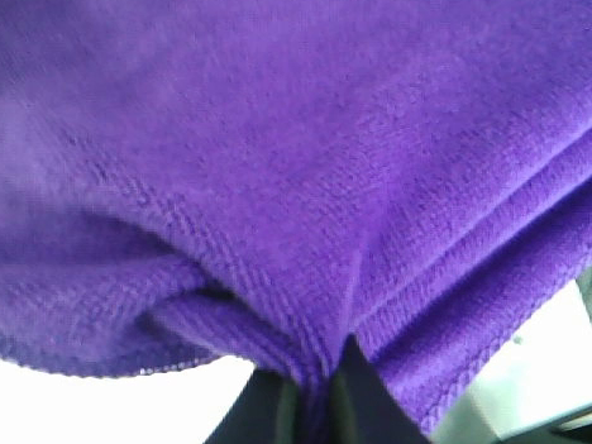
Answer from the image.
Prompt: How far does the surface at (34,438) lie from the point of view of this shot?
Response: 22.6 centimeters from the camera.

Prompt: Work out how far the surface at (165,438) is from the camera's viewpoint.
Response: Roughly 24.7 centimeters.

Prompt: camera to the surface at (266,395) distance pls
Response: 9.3 centimeters from the camera.

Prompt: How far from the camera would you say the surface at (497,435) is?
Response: The surface at (497,435) sits about 51.7 centimeters away.

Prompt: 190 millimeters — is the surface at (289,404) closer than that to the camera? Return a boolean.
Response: true

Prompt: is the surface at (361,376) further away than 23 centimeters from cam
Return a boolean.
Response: false

